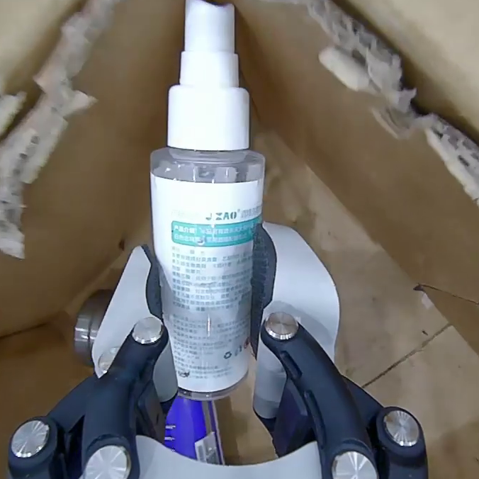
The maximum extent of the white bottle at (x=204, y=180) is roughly 13.0 cm.
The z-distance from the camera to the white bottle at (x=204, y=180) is 9.8 cm.
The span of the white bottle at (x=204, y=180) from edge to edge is 3.4 cm.
